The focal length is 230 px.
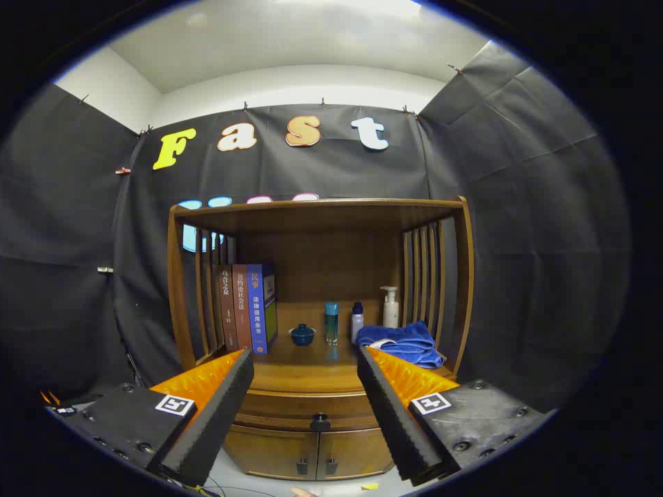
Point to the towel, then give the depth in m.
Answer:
(404,343), 0.416 m

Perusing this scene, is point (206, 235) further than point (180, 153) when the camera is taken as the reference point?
No

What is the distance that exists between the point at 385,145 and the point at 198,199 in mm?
1172

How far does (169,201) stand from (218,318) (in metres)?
0.988

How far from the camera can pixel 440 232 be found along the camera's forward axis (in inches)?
18.40

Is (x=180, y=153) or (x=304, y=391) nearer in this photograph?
(x=304, y=391)

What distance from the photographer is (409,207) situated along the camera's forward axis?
1.247 ft

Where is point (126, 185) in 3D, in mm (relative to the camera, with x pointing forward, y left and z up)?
(923, 1258, 487)

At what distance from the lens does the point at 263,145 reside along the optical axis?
1.168 meters

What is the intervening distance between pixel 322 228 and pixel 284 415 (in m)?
0.536

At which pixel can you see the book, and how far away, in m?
(256,307), 0.514 m

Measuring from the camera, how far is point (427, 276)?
0.529 meters

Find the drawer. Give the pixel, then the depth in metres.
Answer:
[311, 408], 0.305 metres

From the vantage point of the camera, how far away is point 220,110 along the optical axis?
48.66 inches

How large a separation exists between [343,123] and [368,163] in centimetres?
39.6

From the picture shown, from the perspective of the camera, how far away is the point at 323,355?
50.0cm

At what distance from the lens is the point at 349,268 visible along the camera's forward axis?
0.704 metres

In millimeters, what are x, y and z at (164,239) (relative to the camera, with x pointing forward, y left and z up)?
(1001, 910, 66)

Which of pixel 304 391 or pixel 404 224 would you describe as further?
pixel 404 224

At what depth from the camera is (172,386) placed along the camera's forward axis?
66 millimetres
